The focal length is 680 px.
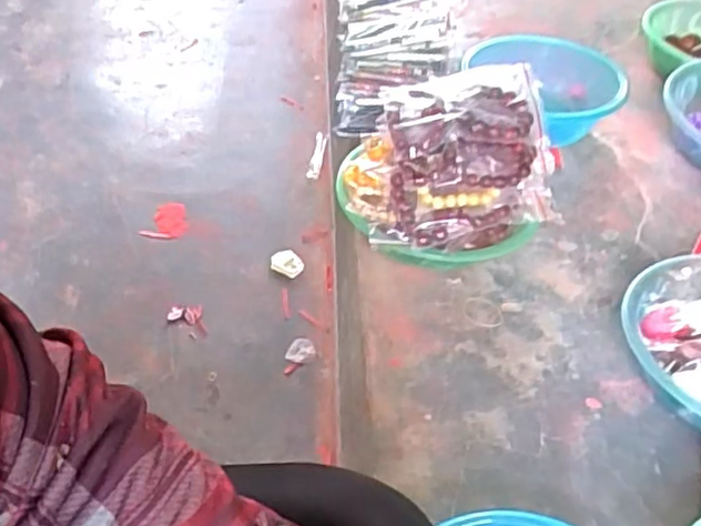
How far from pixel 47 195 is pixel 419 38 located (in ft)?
2.232

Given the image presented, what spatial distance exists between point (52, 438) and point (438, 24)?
0.932 meters

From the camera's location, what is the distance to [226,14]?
1620 mm

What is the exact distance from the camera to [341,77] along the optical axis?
110.5 centimetres

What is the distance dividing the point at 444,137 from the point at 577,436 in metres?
0.332

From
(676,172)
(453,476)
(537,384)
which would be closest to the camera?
(453,476)

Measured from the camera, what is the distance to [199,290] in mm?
1041

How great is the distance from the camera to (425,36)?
3.422ft

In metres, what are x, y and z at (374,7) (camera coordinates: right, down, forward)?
(0.026, -0.392, 1.106)

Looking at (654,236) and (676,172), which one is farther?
(676,172)

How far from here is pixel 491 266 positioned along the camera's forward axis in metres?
0.866

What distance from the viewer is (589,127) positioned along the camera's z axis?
1082 mm

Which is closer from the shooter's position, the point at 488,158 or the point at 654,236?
the point at 488,158

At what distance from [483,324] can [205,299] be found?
1.412 feet

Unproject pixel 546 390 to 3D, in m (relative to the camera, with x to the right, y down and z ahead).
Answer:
(0.197, 0.136, 0.761)

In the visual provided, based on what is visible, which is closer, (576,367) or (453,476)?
(453,476)

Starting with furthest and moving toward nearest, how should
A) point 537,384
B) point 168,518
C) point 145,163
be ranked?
point 145,163 > point 537,384 > point 168,518

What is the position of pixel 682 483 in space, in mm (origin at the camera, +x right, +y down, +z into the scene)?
(304, 211, 705)

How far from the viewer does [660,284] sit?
2.620 feet

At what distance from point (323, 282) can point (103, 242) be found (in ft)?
1.201

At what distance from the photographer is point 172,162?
4.146ft

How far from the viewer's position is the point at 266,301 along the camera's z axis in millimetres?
1043

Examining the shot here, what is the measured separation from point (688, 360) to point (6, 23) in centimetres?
164.3
